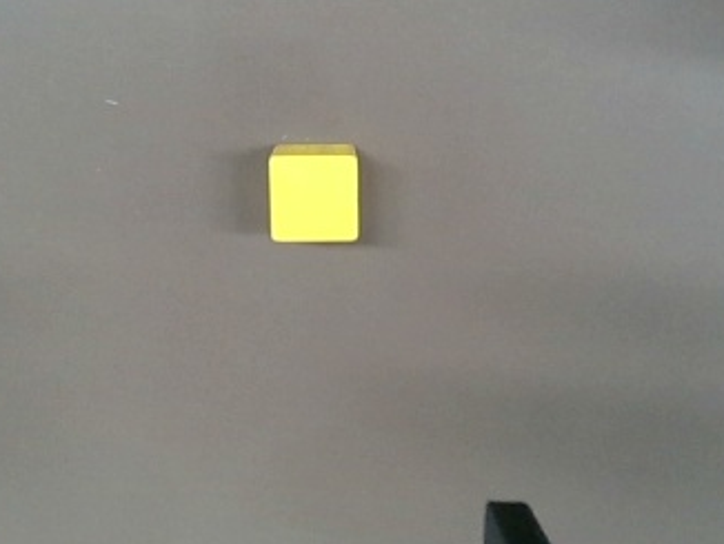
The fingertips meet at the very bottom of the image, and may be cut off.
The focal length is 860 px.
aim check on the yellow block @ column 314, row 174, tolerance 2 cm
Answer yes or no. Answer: No
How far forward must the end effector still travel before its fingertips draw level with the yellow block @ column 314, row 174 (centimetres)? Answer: 32.8 cm
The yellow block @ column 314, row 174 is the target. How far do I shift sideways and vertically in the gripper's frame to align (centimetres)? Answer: 2.4 cm right / 4.2 cm up
